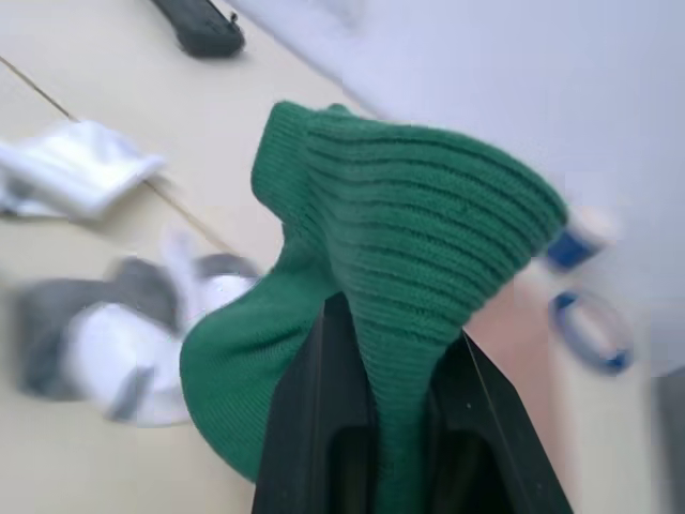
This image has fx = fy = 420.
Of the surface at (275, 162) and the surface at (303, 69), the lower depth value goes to the surface at (275, 162).
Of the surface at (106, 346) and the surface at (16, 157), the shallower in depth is the surface at (106, 346).
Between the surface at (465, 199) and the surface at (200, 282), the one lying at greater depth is the surface at (200, 282).
